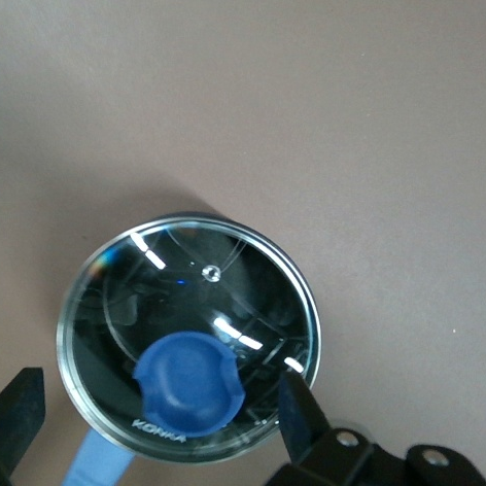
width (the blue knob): 5 cm
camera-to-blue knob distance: 22 cm
